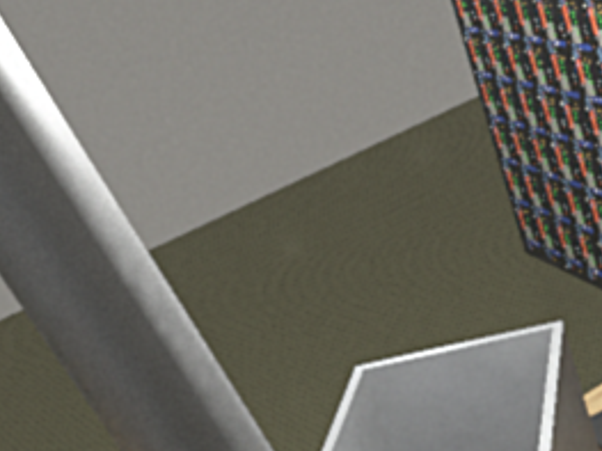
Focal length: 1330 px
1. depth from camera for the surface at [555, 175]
1.42 metres
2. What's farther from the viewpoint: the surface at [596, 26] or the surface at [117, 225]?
The surface at [596, 26]
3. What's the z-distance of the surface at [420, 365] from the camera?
1.22 metres
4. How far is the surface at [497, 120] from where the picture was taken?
1.51 metres
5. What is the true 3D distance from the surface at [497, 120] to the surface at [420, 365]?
0.40 metres
